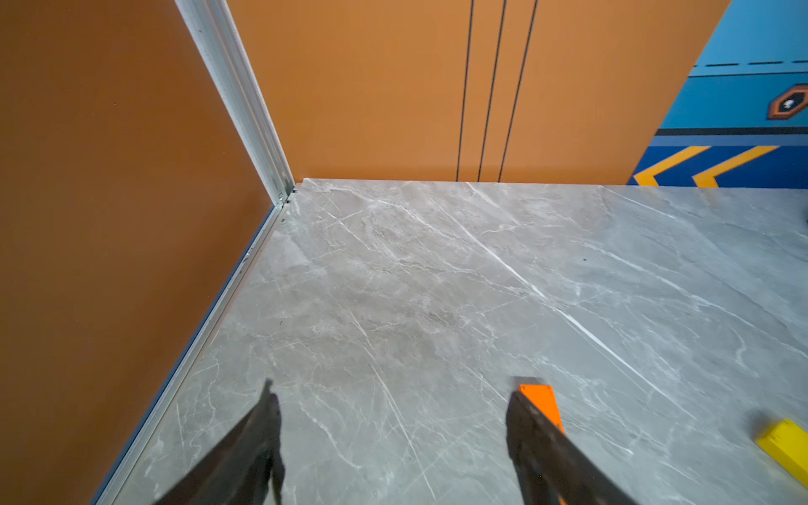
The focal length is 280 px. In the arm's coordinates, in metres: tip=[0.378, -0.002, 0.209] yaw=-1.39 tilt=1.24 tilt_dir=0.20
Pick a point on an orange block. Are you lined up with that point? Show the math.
Orange block: pixel (540, 393)
Where the gripper would land, going straight down: (409, 488)
Gap right in the image ≈ 0.123 m
Gap up in the image ≈ 0.062 m
Image right, in the arm's axes = (cos(yaw), sin(yaw)) = (cos(-1.39), sin(-1.39)) = (0.180, -0.984)
Image up, in the arm's axes = (-sin(yaw), cos(yaw)) = (0.984, 0.180)
Move = gap right × image right + gap up × image up = 0.123 × (0.180, -0.984) + 0.062 × (0.984, 0.180) = (0.083, -0.110) m
Target = tip + move = (0.378, -0.002) + (0.083, -0.110) = (0.461, -0.112) m
Length of the move = √(0.083² + (-0.110)²) = 0.138 m
Lined up (within 0.02 m)? 0.138 ≥ 0.02, so no
